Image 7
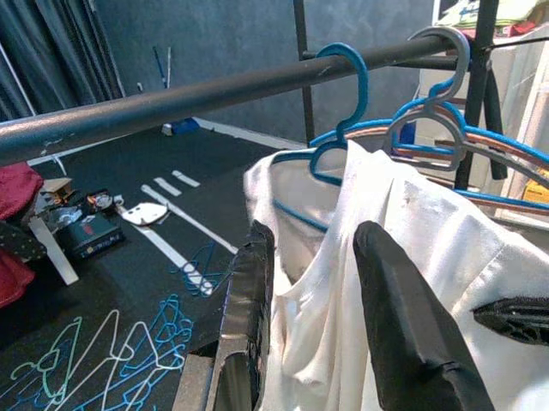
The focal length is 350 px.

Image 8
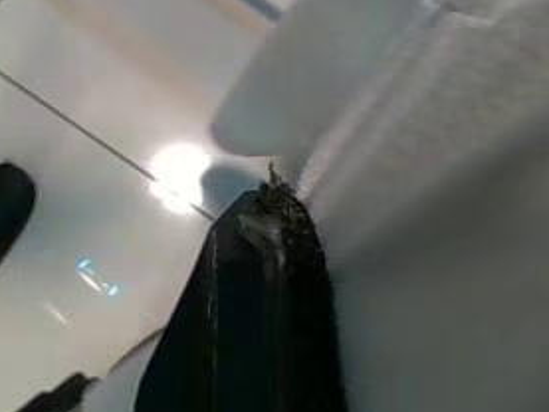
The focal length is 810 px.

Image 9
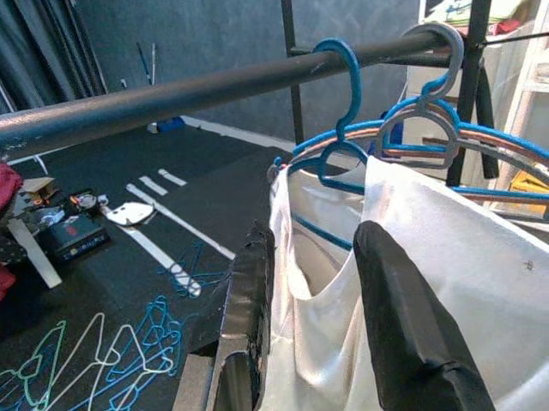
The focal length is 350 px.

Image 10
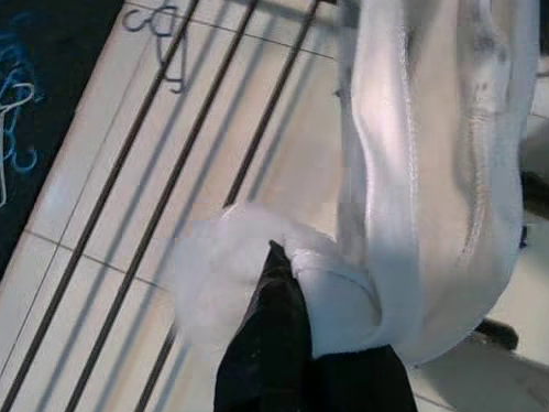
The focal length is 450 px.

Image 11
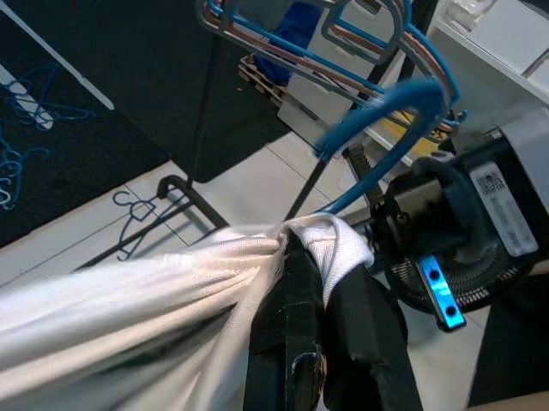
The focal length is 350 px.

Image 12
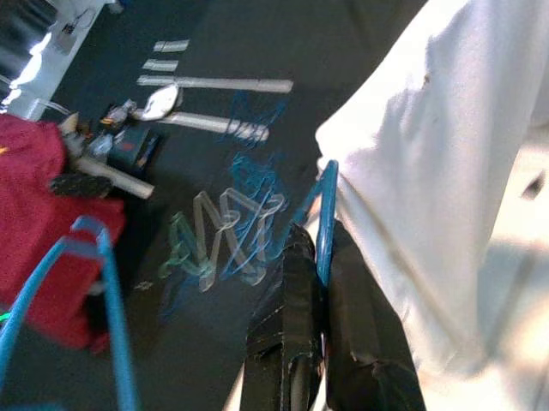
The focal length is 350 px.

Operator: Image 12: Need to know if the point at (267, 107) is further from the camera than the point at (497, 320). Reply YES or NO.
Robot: YES
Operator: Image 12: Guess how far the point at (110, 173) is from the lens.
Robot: 51.8in
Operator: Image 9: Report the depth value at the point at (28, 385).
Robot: 39.7in
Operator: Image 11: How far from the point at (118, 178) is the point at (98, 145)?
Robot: 5.5in
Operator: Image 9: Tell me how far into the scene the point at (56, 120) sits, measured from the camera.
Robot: 6.3in
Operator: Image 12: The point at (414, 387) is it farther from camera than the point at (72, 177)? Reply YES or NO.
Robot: NO
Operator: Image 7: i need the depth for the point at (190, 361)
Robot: 2.5in
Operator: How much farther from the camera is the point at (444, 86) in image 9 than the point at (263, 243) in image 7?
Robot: 11.7in
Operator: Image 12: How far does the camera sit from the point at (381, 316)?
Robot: 2.6in
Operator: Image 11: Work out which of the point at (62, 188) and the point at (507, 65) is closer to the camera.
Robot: the point at (62, 188)
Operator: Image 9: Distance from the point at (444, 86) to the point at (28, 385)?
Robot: 50.8in
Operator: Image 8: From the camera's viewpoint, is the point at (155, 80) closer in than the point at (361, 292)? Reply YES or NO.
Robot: NO
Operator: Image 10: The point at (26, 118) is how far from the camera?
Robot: 36.7in
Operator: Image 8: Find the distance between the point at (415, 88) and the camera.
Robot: 3.2in
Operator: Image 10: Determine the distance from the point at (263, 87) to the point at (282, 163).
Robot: 6.6in
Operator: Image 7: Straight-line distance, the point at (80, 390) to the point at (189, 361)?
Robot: 47.3in
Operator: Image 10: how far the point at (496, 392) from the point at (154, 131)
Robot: 30.4in
